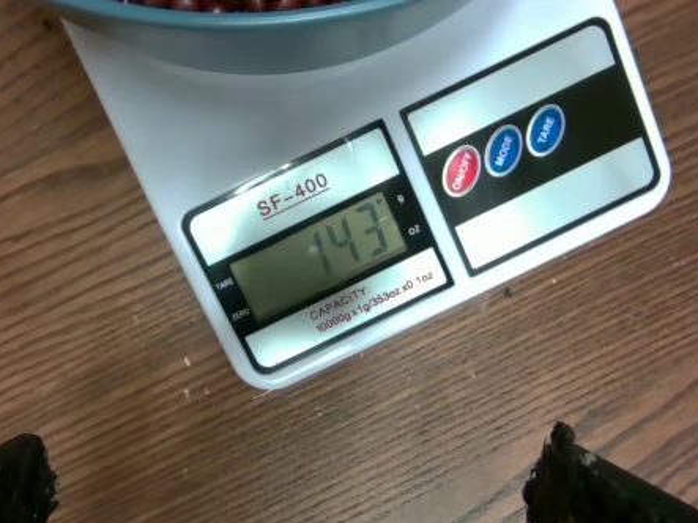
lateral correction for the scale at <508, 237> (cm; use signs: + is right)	6.5
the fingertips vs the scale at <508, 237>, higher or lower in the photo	lower
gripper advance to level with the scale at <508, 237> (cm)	8.0
